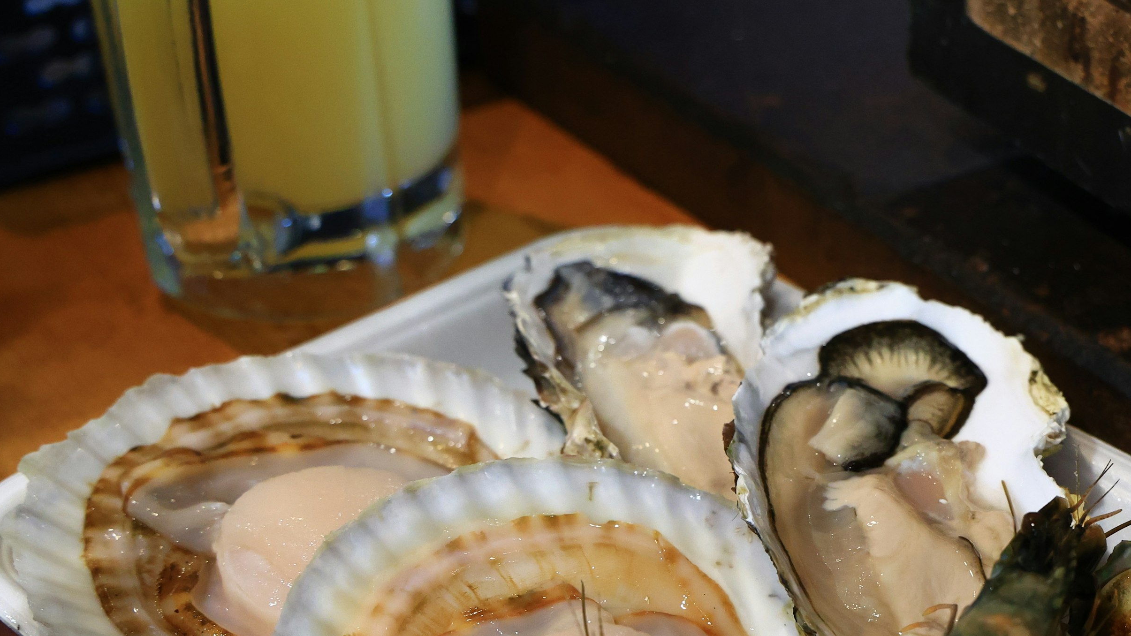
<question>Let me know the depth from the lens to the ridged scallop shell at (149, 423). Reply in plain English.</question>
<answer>I'd say 52.1 cm.</answer>
